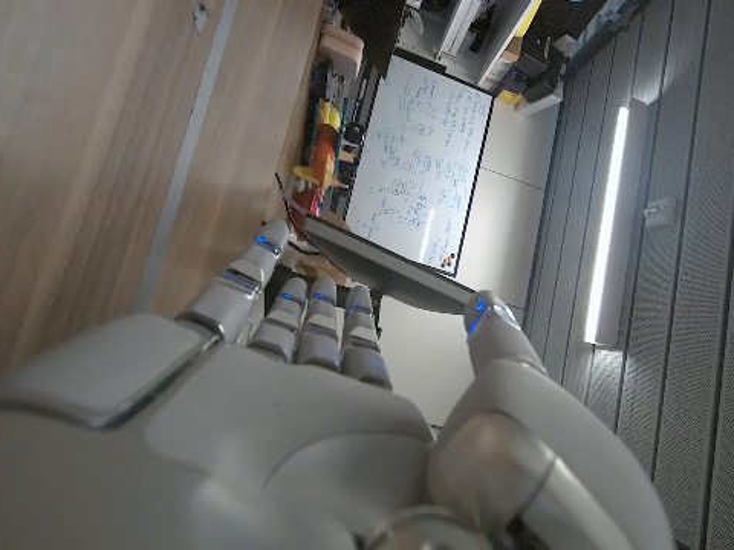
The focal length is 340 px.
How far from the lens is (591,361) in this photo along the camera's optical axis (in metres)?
1.722

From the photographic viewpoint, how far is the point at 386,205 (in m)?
2.099

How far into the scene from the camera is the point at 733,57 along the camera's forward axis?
1.357 meters

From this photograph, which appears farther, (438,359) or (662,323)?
(438,359)

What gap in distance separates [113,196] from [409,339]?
2.185m

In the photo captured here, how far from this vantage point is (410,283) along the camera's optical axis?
56.1cm

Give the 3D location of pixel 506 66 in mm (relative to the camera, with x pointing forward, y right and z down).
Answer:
(2078, 875, -1195)

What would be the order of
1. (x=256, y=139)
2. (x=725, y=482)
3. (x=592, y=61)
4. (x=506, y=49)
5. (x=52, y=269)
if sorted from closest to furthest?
(x=52, y=269), (x=256, y=139), (x=725, y=482), (x=506, y=49), (x=592, y=61)

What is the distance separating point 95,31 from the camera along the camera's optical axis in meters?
0.152

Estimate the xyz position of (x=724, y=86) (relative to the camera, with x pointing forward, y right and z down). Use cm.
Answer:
(137.1, 153.1, -74.7)

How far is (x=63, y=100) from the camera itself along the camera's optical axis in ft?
0.475

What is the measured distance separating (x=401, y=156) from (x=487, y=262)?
920 mm

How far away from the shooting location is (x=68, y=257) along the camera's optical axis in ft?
0.546

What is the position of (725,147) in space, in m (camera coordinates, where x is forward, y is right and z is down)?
(1.302, 1.466, -0.481)

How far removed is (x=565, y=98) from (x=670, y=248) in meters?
1.558

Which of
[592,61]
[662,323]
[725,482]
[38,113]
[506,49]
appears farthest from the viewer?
[592,61]

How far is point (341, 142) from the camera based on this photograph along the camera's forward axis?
930mm

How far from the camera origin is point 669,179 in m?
1.521

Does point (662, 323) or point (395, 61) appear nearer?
point (662, 323)

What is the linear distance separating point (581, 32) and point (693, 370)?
195.9 centimetres

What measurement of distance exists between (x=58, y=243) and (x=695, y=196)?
2.002 m

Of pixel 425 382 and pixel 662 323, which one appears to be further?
pixel 425 382

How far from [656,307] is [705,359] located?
29.1 centimetres
